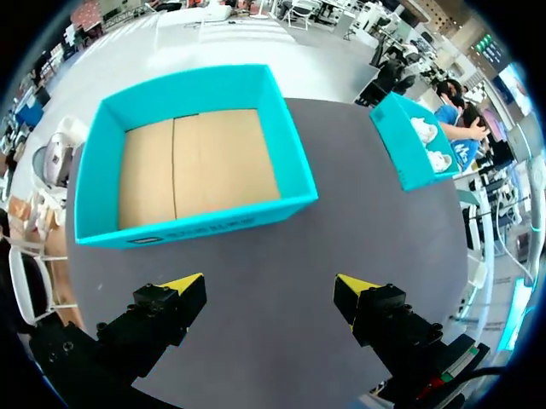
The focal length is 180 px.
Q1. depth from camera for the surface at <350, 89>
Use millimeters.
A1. 1023

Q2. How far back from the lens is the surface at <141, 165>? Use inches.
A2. 12.4

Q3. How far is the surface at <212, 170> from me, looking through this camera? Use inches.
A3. 13.7

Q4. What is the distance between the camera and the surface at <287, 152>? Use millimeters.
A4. 284

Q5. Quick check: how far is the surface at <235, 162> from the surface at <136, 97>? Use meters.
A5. 0.275

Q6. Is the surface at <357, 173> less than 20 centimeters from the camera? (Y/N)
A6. N

